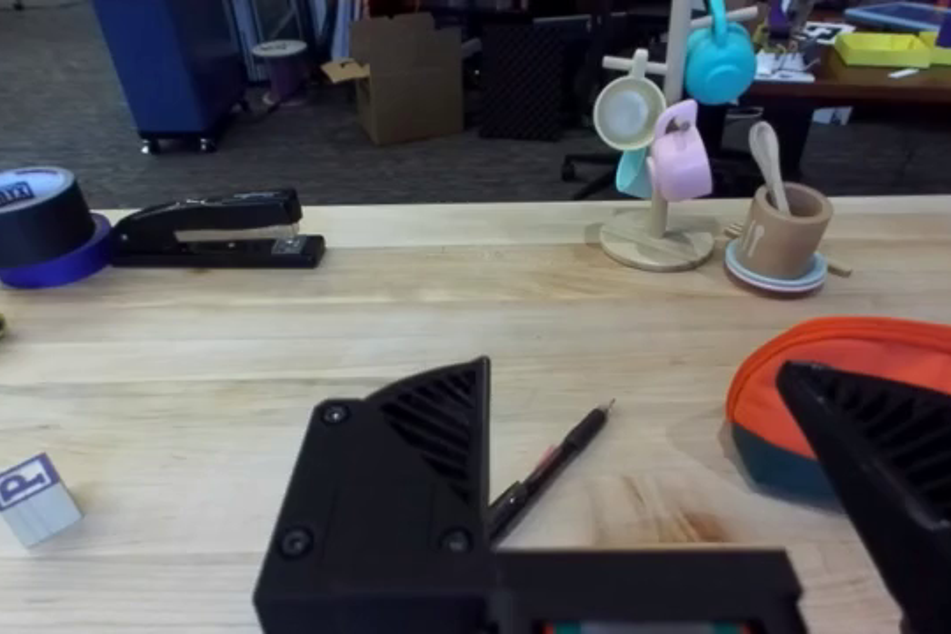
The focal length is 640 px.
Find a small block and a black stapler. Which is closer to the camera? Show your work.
Small block: pixel (30, 499), depth ≈ 33.0 cm
Black stapler: pixel (217, 231), depth ≈ 55.2 cm
Depths: 33.0 < 55.2
Closer: small block
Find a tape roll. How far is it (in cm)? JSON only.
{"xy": [22, 219], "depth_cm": 50.9}
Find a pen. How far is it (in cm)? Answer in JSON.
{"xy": [550, 474], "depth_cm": 36.7}
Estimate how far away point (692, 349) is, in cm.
46.6
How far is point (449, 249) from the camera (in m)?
0.586
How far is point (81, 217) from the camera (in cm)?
55.3
